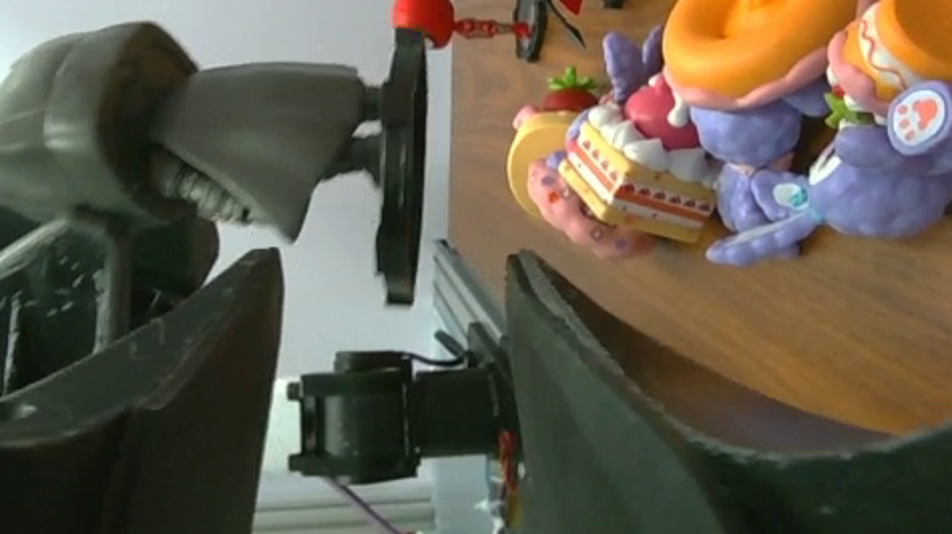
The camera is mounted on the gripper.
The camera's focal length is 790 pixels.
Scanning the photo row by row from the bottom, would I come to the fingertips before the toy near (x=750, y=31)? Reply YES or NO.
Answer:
YES
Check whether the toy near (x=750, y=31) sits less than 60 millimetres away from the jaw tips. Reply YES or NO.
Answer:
NO
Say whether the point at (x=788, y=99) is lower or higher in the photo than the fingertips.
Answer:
higher
